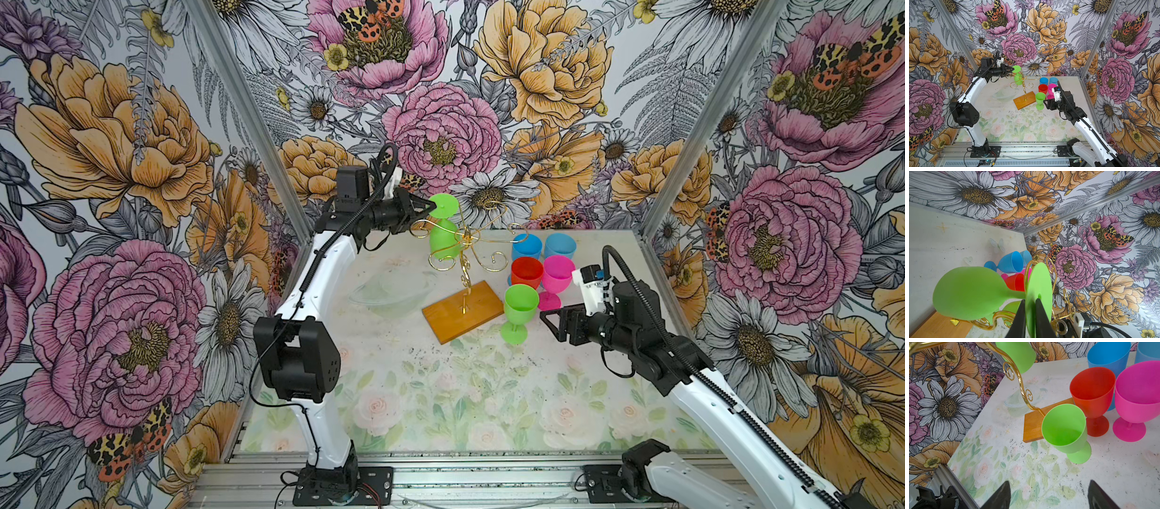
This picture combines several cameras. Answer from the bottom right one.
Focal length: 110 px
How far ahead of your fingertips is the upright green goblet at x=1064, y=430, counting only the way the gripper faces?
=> Roughly 17.0 cm ahead of the tips.
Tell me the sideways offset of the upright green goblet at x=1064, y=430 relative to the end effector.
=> Close to 4.1 cm right.
